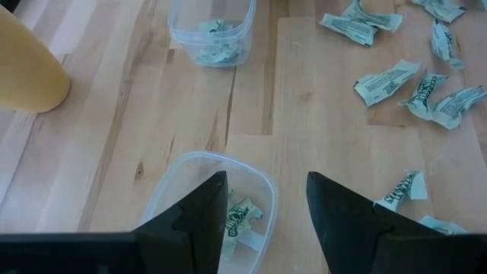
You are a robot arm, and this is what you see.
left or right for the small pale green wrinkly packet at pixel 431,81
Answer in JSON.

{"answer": "right"}

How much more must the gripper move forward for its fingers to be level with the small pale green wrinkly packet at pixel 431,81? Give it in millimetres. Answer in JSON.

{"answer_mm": 133}

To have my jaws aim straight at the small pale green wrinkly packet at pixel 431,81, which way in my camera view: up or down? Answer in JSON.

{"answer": "up"}

